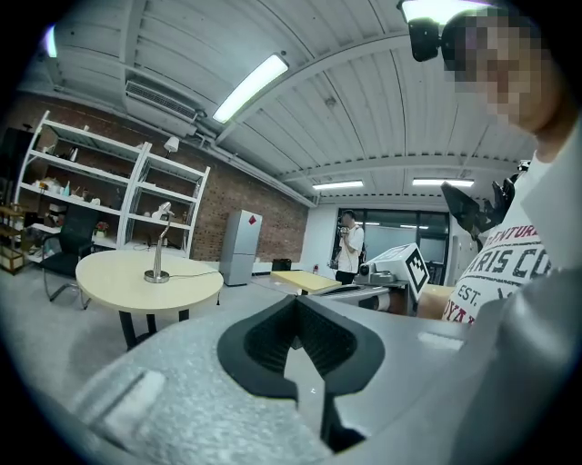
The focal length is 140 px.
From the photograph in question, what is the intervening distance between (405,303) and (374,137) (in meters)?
2.43

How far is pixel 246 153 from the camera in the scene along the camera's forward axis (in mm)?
2775

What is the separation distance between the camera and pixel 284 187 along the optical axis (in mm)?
3546

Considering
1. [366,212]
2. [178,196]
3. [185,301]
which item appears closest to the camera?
[185,301]

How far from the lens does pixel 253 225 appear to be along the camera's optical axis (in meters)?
2.67

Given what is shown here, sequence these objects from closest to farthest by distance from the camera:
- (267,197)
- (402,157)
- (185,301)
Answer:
(185,301), (402,157), (267,197)

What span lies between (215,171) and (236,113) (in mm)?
1299

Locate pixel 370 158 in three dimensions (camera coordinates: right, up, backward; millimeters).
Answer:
(1460, 1359, -2169)

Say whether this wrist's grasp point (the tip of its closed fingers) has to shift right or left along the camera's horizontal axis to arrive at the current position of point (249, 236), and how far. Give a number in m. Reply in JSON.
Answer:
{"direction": "left", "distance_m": 0.848}

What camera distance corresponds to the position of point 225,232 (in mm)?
2797

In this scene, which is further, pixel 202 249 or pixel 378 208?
pixel 378 208

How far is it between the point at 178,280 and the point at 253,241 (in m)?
2.06

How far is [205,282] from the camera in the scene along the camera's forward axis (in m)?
0.76

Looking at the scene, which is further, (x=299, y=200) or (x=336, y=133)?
(x=299, y=200)

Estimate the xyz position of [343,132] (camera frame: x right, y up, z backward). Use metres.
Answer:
(0.780, 1.518, -1.749)

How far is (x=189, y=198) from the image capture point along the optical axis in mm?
1664

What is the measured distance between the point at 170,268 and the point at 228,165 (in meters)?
2.60

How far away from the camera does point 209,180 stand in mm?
2410

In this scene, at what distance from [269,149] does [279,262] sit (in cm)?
288.1

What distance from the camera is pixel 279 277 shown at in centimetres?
139.6

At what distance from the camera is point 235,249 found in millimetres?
2426

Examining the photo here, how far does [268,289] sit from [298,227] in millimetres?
2632

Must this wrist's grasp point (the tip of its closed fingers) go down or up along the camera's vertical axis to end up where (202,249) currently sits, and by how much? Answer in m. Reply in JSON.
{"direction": "down", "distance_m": 0.311}

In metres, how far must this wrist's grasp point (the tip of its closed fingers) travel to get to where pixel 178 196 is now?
2.20

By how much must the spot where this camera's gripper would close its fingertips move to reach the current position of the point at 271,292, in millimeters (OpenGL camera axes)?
(-421, -1183, -2459)

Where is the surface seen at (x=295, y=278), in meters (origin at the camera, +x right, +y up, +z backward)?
(0.030, -0.495, -1.381)
